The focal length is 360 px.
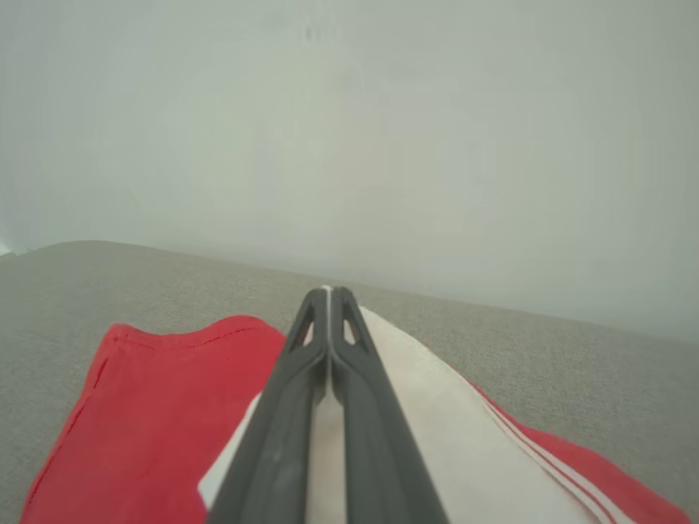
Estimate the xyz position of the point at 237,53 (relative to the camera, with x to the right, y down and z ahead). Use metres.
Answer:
(-0.149, -0.278, 0.490)

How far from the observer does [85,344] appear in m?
0.276

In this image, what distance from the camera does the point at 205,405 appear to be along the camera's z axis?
21.1cm

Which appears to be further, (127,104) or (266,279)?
(127,104)

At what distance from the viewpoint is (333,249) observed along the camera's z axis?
54.9cm

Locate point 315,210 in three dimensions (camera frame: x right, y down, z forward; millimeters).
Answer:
(-50, -76, 535)

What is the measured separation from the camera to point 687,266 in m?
0.388

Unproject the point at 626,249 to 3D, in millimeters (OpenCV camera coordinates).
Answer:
(315, -15, 405)

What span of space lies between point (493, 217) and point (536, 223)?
1.92 inches

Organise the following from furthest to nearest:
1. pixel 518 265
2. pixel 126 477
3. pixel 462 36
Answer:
pixel 518 265 → pixel 462 36 → pixel 126 477

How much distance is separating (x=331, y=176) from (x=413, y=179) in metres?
0.115

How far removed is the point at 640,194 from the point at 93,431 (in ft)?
1.727

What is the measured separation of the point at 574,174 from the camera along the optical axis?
0.400 m

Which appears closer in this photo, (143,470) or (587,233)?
(143,470)

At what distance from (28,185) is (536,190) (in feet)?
3.281

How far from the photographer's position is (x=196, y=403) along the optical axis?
0.699ft

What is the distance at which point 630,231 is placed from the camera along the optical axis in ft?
1.305

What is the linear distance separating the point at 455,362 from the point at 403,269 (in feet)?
0.867

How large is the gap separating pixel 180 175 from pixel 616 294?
2.158 feet

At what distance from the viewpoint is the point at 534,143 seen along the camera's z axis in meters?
0.404

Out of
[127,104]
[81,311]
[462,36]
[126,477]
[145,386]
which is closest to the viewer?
[126,477]

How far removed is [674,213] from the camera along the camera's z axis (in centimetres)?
37.7

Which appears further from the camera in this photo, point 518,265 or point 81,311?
point 518,265
